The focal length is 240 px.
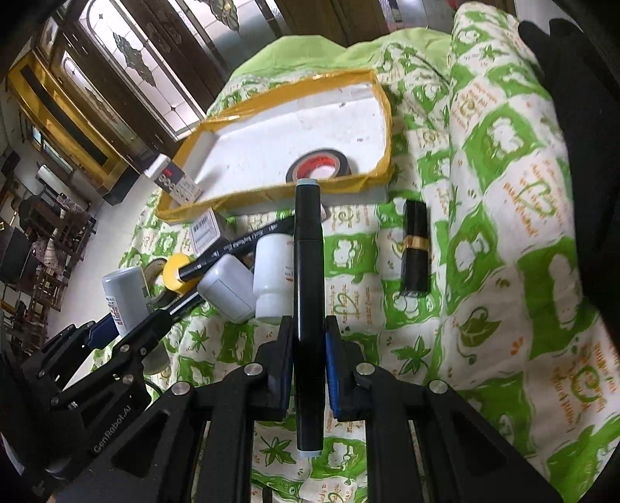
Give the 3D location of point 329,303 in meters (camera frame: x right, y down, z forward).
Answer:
(0.014, 0.031, 0.169)

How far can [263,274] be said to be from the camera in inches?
6.51

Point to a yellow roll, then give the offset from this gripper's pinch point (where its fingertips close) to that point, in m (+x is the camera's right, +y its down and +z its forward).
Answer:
[174, 271], offset (-0.138, -0.026, 0.085)

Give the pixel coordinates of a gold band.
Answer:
(415, 244)

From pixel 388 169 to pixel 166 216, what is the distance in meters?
0.267

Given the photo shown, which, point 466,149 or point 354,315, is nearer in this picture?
point 466,149

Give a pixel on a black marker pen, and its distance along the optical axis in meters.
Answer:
(307, 309), 0.108 meters

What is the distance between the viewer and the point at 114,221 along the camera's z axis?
75.25 inches

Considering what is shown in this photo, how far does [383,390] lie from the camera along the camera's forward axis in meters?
0.064

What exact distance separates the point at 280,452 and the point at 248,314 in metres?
0.112

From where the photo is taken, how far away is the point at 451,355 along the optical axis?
0.084 m

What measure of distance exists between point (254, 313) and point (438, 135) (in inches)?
9.39

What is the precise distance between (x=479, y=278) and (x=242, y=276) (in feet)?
0.509

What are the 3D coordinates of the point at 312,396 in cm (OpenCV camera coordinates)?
(0.2, 6.4, 9.9)

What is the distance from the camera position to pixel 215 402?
0.202ft

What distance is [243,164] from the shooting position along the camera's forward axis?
290mm

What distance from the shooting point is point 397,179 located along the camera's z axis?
19.3 cm

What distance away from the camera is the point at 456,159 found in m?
0.112

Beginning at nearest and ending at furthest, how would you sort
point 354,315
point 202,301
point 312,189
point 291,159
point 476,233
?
point 476,233, point 312,189, point 354,315, point 202,301, point 291,159

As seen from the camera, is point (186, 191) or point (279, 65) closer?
point (186, 191)
